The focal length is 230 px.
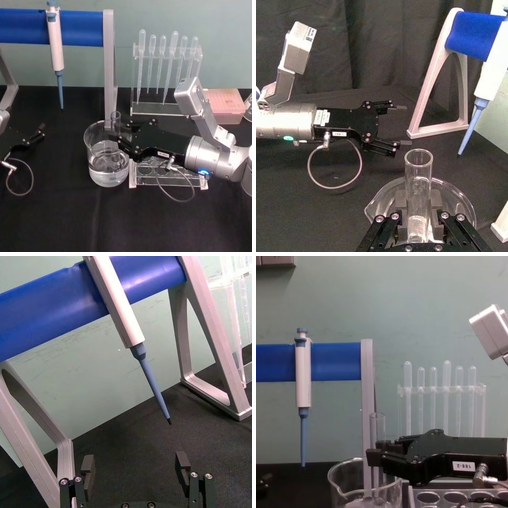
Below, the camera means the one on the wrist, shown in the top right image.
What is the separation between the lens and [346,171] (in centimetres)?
42.0

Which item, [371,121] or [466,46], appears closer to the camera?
[371,121]

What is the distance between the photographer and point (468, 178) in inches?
16.15

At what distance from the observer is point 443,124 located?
0.561m

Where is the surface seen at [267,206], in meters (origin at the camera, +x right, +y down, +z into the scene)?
(-0.172, 0.122, 0.354)

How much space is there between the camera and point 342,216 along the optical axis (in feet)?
1.104

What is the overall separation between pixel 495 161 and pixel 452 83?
1.604 feet

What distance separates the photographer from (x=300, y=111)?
0.336 meters

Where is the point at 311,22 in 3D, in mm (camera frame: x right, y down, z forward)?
(-196, -291, 650)

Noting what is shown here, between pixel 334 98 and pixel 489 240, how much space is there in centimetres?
56.9

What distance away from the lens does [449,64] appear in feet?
2.717

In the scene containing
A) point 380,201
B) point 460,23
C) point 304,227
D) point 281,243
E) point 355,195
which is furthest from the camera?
point 460,23

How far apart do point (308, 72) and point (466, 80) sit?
0.477 m

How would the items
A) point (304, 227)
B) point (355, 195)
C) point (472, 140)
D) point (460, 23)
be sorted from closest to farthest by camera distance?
point (304, 227), point (355, 195), point (460, 23), point (472, 140)

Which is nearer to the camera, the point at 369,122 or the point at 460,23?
the point at 369,122

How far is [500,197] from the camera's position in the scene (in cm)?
37.0

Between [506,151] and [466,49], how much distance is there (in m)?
0.594

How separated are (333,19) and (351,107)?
0.852ft

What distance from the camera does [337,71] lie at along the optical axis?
0.741 meters

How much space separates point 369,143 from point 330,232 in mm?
133

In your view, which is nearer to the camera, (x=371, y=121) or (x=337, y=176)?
(x=371, y=121)

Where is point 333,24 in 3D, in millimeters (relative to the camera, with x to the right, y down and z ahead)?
(-142, -295, 670)

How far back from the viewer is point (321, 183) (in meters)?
0.394
